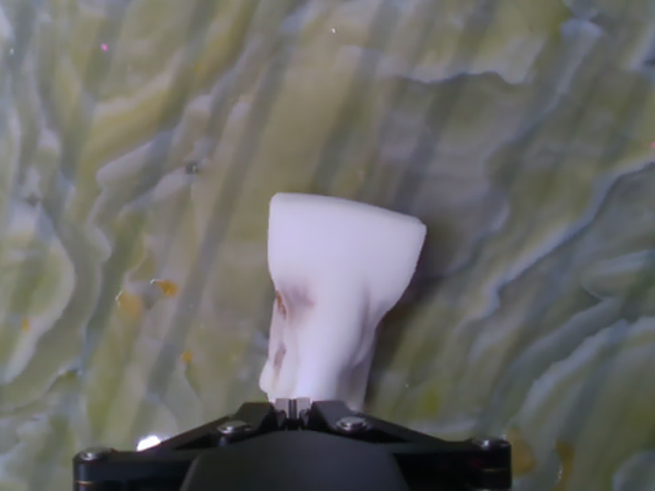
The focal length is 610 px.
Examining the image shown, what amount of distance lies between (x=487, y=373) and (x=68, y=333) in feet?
0.692

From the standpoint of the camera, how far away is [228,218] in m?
0.299

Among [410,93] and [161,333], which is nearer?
[410,93]

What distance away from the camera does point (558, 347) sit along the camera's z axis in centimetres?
30.6

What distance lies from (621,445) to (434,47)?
0.215 meters

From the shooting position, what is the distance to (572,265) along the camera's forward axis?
0.299 m

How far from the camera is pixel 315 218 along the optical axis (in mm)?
259

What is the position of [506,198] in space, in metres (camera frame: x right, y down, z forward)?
(0.085, -0.022, 0.295)

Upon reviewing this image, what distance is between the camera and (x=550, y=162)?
0.292m

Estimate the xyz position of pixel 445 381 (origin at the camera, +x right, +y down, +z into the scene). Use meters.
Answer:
(0.058, 0.067, 0.309)

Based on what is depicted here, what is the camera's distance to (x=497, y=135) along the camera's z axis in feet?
0.954

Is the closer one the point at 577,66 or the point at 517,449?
the point at 577,66

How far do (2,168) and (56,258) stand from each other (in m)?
0.051

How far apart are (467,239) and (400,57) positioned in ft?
0.299

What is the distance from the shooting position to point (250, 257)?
0.302 meters

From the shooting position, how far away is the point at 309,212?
0.260 meters

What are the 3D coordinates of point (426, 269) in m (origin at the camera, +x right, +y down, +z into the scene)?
(0.048, 0.012, 0.301)

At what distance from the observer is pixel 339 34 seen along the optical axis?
0.935ft

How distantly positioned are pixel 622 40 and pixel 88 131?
0.825 ft

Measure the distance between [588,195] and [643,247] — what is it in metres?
0.036
